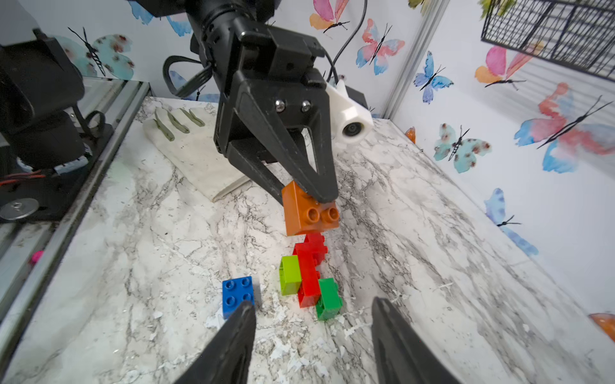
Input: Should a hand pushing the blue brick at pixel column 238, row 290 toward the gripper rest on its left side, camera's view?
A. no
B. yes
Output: B. yes
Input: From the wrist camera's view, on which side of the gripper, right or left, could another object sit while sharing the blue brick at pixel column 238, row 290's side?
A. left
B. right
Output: A. left
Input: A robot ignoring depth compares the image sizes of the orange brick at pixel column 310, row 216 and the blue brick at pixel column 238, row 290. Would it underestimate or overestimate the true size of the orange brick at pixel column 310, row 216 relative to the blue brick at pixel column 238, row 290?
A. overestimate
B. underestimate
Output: A. overestimate
